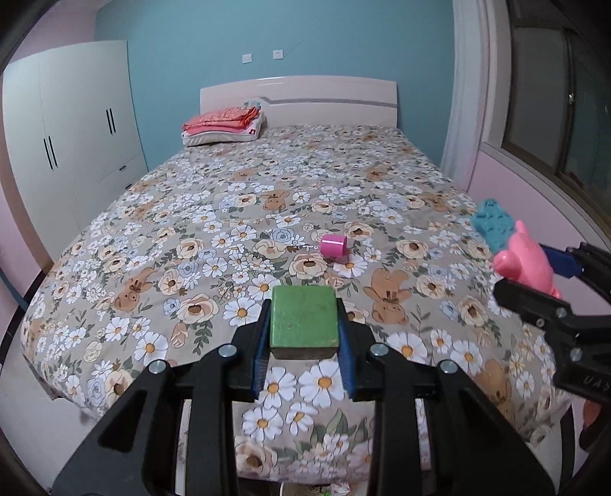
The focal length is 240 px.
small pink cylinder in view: yes
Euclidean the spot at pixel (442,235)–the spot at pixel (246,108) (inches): 66.2
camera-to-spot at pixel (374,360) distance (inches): 2.9
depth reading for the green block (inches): 3.8
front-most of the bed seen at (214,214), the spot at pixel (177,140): bed seen at (214,214)
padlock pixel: not found
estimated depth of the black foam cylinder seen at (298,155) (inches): not found
